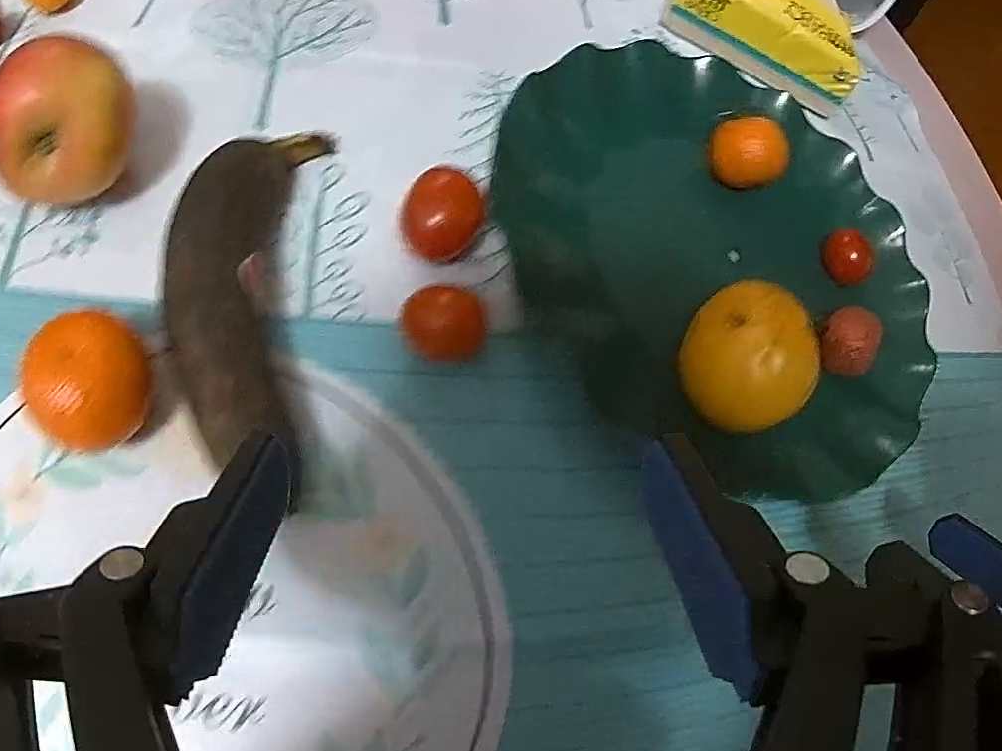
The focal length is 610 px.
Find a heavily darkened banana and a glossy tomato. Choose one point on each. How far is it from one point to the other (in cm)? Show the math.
Heavily darkened banana: pixel (232, 208), depth: about 20.0 cm
Glossy tomato: pixel (441, 212), depth: about 21.8 cm
Difference in the image plane: about 7.2 cm
Depth difference = 21.8 - 20.0 = 1.8 cm
Straight-line distance = sqrt(difference in the image plane^2 + depth difference^2) = sqrt(7.2^2 + 1.8^2) = 7.4 cm
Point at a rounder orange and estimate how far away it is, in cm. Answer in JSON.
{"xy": [83, 369], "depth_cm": 15.4}
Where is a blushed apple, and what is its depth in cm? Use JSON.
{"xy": [55, 104], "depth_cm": 17.7}
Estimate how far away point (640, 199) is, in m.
0.27
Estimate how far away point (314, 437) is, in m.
0.20
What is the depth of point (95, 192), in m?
0.20
